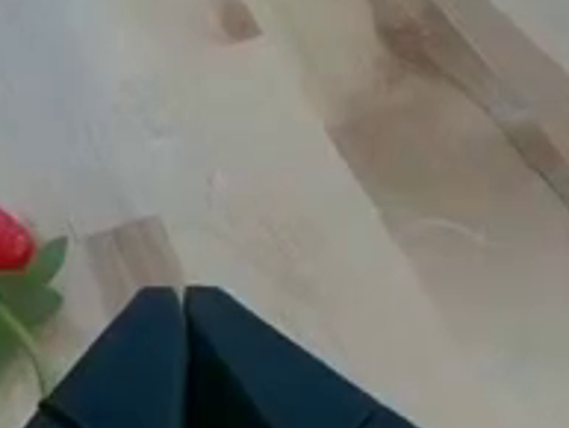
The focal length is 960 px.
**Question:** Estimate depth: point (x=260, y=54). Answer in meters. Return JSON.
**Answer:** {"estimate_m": 0.245}

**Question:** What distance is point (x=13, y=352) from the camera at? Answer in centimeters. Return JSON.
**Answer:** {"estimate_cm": 19.1}

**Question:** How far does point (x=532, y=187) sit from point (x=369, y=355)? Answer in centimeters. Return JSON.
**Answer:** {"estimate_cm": 5.5}

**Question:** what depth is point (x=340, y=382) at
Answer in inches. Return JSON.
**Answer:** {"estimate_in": 3.2}

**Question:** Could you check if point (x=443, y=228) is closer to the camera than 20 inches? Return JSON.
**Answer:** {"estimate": true}

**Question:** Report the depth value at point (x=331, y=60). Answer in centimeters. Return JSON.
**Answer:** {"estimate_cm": 24.4}

